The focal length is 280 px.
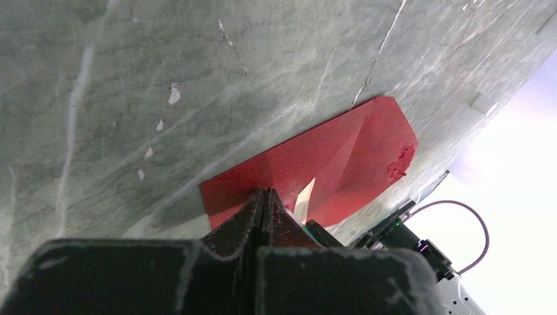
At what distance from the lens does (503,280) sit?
0.711 metres

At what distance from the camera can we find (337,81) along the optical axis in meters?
0.130

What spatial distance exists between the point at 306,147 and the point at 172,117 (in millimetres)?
80

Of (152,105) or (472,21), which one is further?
(472,21)

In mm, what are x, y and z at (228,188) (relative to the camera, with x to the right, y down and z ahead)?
(-23, 14, 131)

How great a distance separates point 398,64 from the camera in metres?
0.157

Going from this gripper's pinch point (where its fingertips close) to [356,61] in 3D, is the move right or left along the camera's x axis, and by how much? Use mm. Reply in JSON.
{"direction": "right", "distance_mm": 42}

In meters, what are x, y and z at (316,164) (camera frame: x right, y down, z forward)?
(0.024, 0.003, 0.172)

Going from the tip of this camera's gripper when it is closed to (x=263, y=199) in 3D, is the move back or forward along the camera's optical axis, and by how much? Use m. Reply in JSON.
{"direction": "back", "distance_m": 0.026}

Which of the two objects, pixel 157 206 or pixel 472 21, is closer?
pixel 157 206

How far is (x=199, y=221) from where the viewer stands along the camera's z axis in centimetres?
13.5

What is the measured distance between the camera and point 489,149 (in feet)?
2.198

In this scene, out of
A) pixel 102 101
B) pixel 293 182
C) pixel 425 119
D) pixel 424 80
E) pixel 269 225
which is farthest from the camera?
pixel 425 119

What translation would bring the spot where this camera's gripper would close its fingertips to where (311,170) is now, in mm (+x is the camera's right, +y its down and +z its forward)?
(26, -10, 23)

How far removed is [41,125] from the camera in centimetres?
6.5

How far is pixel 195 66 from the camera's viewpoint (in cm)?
8.0

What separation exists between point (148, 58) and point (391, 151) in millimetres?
193

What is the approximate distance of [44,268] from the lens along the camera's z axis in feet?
0.104

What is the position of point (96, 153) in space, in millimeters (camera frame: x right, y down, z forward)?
(-50, -2, 78)

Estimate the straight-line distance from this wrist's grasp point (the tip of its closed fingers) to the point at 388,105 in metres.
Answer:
0.097

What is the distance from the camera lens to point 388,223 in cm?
55.9

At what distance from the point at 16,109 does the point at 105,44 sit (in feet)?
0.075

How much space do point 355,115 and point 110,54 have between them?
12.8 cm

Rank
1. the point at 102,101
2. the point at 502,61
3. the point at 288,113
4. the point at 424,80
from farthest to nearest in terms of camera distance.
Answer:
the point at 502,61 > the point at 424,80 > the point at 288,113 > the point at 102,101

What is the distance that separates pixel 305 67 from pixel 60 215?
0.096m

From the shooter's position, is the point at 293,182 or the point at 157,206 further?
the point at 293,182

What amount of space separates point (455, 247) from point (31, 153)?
94.1cm
